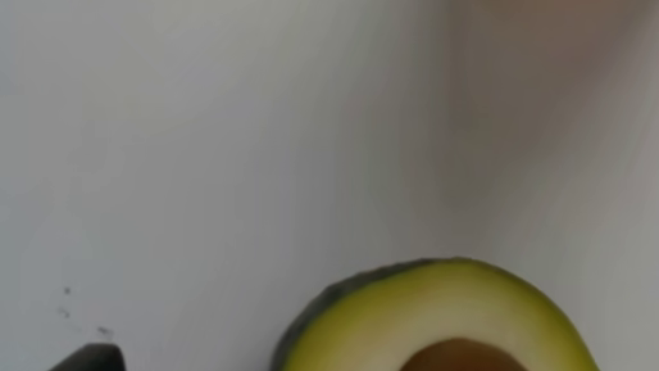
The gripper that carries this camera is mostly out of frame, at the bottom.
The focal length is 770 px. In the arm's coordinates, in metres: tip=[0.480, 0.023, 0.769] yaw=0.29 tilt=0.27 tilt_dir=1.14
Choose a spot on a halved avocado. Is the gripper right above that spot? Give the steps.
Halved avocado: pixel (449, 363)
Where the gripper would land: (427, 340)
Error right in the picture ≈ 0.004 m
Error up in the picture ≈ -0.003 m
Picture right, in the arm's axes = (cos(yaw), sin(yaw)) = (cos(0.29), sin(0.29)) = (0.958, 0.286)
Picture up, in the arm's axes = (-sin(yaw), cos(yaw)) = (-0.286, 0.958)
Move = error right × picture right + error up × picture up = 0.004 × (0.958, 0.286) + (-0.003) × (-0.286, 0.958) = (0.005, -0.002) m
Target = tip + move = (0.480, 0.023) + (0.005, -0.002) = (0.485, 0.021) m
Distance to move = √(0.005² + (-0.002)²) = 0.005 m
Lined up (within 0.02 m)? 0.005 < 0.02, so yes
